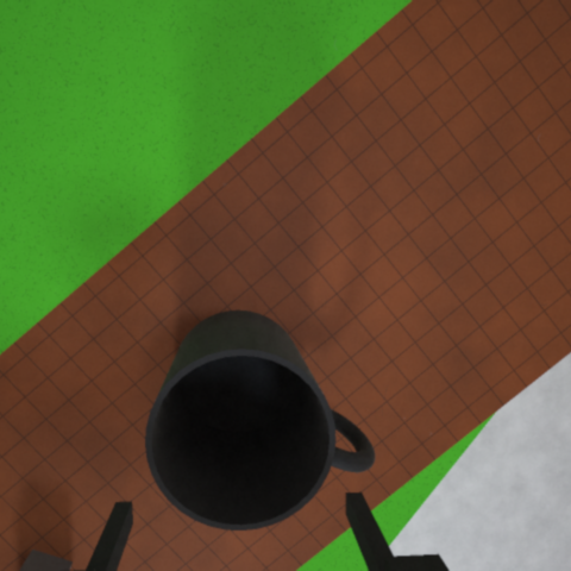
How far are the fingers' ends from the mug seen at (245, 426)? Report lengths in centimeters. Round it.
Roughly 13 cm.

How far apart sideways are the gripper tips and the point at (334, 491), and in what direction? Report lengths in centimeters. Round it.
7 cm right.

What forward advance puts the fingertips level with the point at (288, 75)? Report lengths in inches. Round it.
Roughly 5 in.

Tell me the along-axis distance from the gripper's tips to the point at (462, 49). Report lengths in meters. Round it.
Roughly 0.13 m.

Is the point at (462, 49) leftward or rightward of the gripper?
Right.

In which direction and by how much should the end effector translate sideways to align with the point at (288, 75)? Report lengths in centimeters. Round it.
3 cm right.

